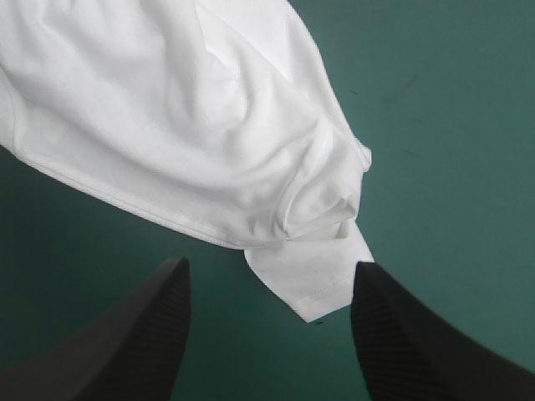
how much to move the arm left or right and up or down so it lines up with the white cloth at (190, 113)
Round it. 2 inches to the left / 1 inch up
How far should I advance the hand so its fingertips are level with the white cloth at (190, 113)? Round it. ~6 inches
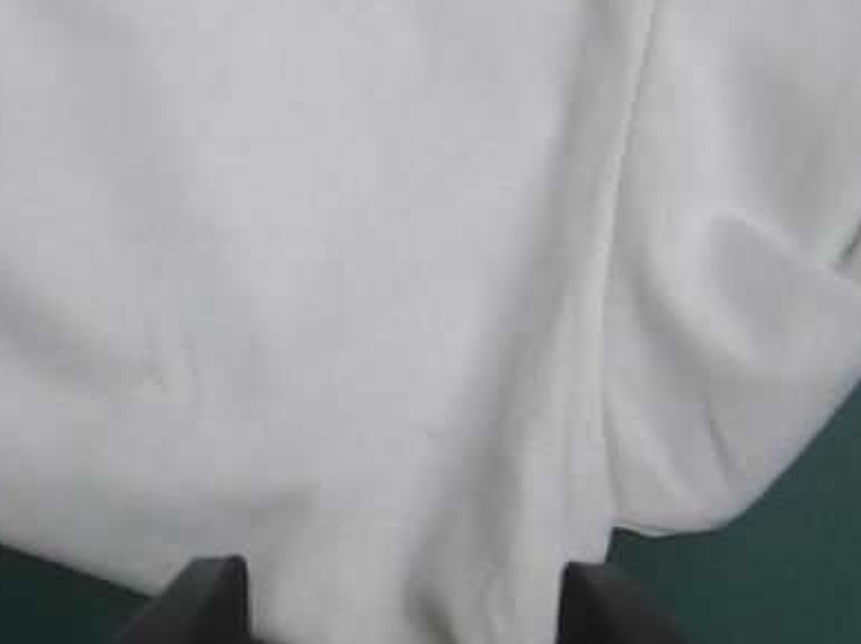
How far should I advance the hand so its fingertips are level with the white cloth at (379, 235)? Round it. ~6 inches
